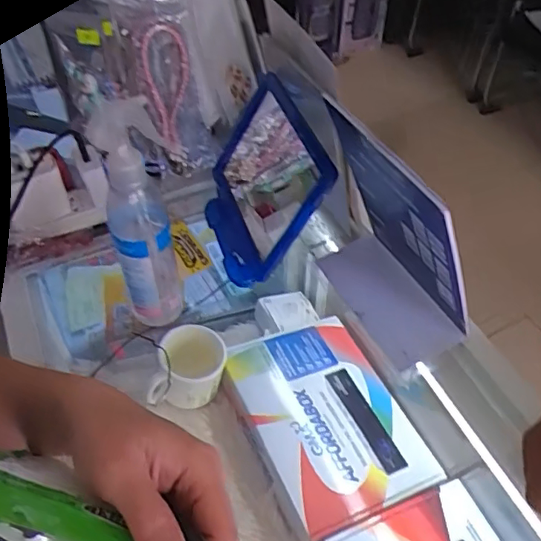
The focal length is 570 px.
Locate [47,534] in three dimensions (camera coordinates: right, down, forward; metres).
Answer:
(-0.105, 0.124, 0.266)

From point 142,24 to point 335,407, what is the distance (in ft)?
1.592

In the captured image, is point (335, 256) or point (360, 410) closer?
point (335, 256)

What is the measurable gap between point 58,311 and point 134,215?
1.279ft

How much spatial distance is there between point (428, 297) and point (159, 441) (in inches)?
12.23

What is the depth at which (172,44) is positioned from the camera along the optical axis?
568 millimetres

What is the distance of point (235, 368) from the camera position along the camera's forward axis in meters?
0.729

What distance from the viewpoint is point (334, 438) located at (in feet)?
2.208

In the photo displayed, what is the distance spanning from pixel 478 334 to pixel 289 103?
28.0 centimetres

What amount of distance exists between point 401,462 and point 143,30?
541 mm

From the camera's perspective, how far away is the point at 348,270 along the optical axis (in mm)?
591

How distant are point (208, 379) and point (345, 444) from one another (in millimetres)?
183

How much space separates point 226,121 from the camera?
25.01 inches

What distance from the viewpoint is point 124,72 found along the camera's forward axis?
573 mm

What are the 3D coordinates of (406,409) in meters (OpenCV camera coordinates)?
(0.169, 0.173, 0.703)

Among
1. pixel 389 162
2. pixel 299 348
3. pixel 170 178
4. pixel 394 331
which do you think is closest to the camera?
pixel 389 162

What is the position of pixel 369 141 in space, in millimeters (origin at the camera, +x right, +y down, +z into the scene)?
(72, -93, 409)

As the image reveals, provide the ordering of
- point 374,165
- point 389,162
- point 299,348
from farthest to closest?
point 299,348 > point 374,165 > point 389,162

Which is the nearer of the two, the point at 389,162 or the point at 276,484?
the point at 389,162

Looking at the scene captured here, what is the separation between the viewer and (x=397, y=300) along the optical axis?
55.2 cm

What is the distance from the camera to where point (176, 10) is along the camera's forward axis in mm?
569

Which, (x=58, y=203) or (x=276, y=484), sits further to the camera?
(x=276, y=484)

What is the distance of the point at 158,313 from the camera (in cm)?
51.7
